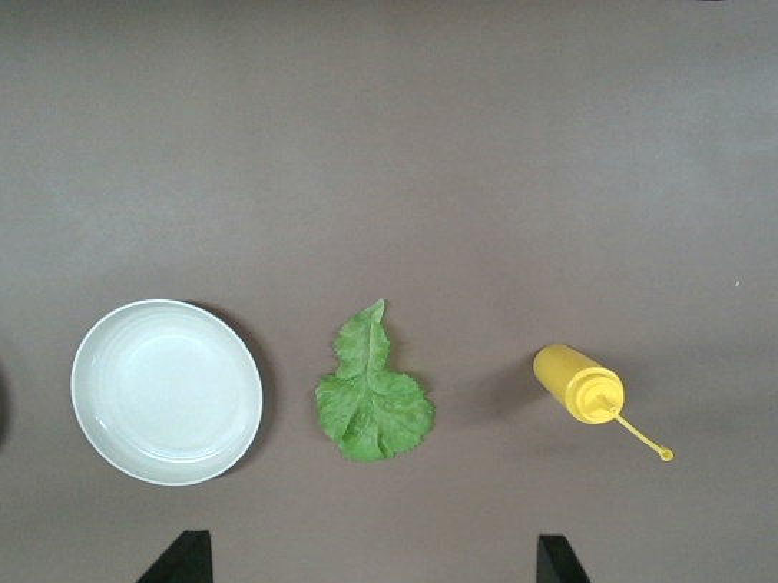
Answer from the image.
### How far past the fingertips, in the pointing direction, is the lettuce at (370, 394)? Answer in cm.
Roughly 41.0 centimetres

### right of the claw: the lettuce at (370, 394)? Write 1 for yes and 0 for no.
0

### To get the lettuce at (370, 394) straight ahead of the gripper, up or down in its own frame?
Down

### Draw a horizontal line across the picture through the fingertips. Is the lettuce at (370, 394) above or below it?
Above

